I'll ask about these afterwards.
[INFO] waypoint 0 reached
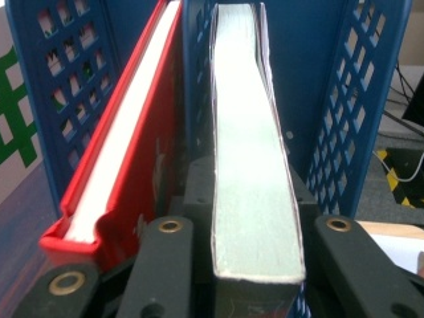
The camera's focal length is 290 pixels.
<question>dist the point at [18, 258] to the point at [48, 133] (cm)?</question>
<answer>Approx. 6.9 cm.</answer>
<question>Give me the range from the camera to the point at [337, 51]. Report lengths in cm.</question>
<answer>Approx. 19.1 cm.</answer>
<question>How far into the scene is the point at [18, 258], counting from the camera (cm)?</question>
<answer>Approx. 15.0 cm.</answer>
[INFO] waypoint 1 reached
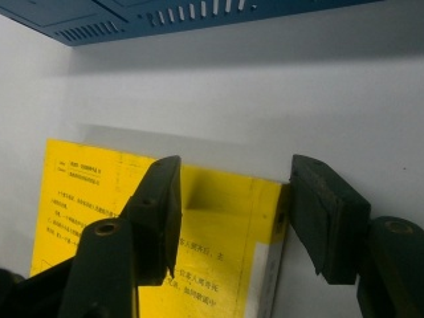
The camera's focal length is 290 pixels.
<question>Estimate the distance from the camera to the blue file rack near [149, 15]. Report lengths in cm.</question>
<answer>Approx. 14.0 cm.</answer>
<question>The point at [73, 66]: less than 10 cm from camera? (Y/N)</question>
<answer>N.</answer>
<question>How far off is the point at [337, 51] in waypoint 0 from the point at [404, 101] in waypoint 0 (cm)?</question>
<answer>Approx. 184.6 cm.</answer>
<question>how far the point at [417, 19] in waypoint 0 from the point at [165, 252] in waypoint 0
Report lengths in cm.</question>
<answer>Approx. 152.1 cm.</answer>
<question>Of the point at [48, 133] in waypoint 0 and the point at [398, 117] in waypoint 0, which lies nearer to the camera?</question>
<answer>The point at [48, 133] in waypoint 0.</answer>
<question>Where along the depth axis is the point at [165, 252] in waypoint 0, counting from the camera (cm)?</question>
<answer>Approx. 6.1 cm.</answer>
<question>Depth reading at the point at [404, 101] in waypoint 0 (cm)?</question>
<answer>Approx. 168.5 cm.</answer>
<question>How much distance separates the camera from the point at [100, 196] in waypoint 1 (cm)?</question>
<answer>Approx. 13.8 cm.</answer>
